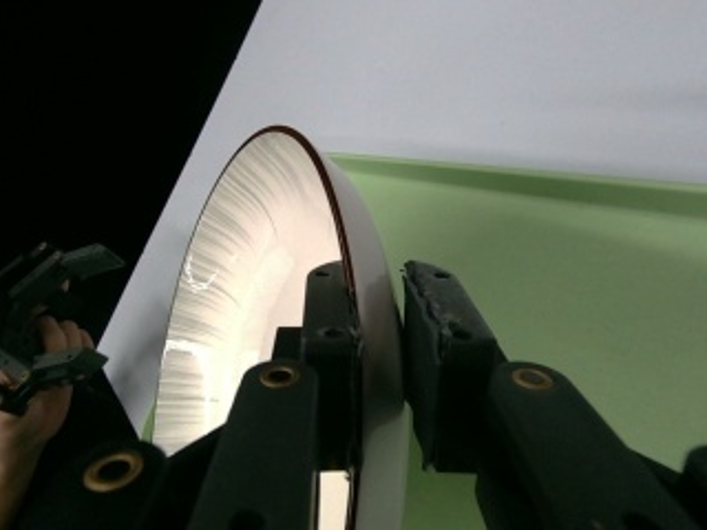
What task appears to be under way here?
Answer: It looks like a dish is being picked up or put down.
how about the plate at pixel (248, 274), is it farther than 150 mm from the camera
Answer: yes
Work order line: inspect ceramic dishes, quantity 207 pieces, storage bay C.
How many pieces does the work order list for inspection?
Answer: The work order lists 207 pieces.
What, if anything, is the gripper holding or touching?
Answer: It has a white dish with a brown rim between its jaws.
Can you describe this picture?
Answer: A dark gripper holds a white dish with a brown rim on its edge above a green surface with a raised border, with a pale surface behind it and a hand near another dark device at the left.
